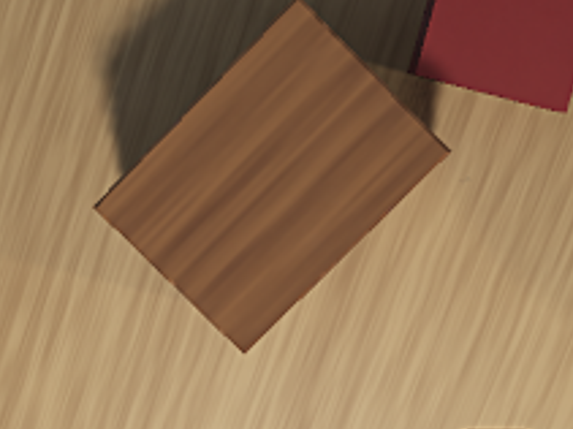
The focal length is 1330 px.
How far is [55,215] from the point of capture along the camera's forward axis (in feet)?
1.18

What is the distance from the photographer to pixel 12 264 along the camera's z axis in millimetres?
362

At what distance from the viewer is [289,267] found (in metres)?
0.31

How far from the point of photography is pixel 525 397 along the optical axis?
0.36m

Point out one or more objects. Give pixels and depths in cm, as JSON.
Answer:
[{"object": "block", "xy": [272, 175], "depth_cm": 30.9}]

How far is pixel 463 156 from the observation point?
35.6 centimetres
